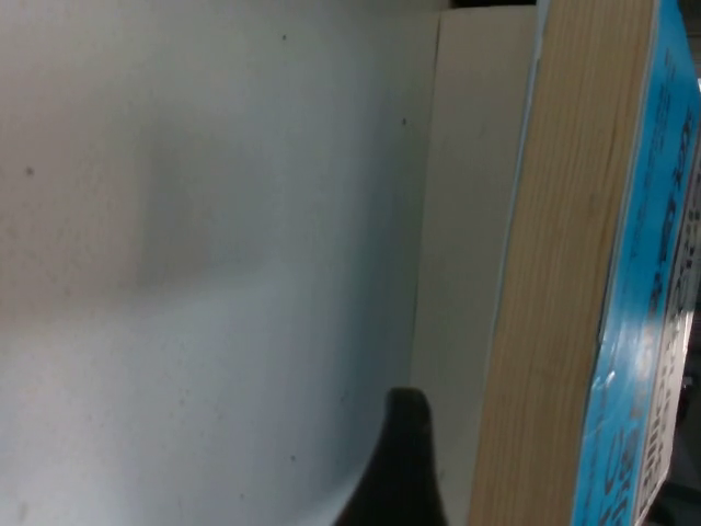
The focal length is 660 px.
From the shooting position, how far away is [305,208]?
0.560ft

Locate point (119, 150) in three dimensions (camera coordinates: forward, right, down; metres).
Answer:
(0.123, -0.042, -0.022)

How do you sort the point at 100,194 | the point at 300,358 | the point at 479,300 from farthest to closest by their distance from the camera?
1. the point at 479,300
2. the point at 300,358
3. the point at 100,194

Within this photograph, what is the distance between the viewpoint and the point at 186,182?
137 mm

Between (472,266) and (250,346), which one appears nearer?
(250,346)

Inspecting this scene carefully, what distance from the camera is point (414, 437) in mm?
92

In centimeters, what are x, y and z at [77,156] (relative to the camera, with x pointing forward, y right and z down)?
(11.6, -4.7, -2.0)

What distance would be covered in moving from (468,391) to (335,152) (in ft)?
0.29

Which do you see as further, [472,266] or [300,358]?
[472,266]

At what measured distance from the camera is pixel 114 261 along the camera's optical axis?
124mm

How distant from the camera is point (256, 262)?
157 millimetres

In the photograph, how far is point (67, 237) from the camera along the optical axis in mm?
116

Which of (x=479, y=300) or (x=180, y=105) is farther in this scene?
(x=479, y=300)

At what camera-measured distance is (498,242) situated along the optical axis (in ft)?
0.66

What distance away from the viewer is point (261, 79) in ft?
0.50

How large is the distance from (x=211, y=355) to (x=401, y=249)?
0.288ft

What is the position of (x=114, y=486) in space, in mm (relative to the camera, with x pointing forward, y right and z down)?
(128, -45, 41)

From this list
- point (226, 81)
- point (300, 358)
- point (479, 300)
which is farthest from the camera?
point (479, 300)

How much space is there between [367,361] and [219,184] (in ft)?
0.27

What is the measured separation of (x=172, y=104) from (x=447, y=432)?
14.0 centimetres

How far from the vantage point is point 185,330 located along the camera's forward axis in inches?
5.52

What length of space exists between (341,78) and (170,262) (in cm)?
7.6

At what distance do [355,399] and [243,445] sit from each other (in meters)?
0.05
